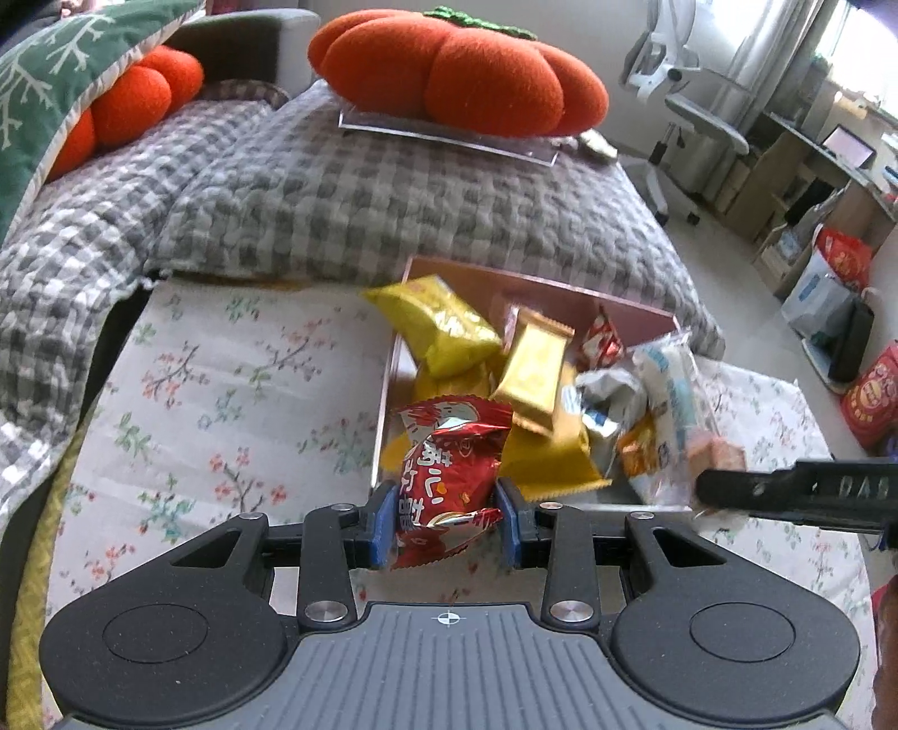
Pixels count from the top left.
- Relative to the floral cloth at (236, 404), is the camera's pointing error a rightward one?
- yes
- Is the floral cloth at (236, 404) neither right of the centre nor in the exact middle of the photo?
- yes
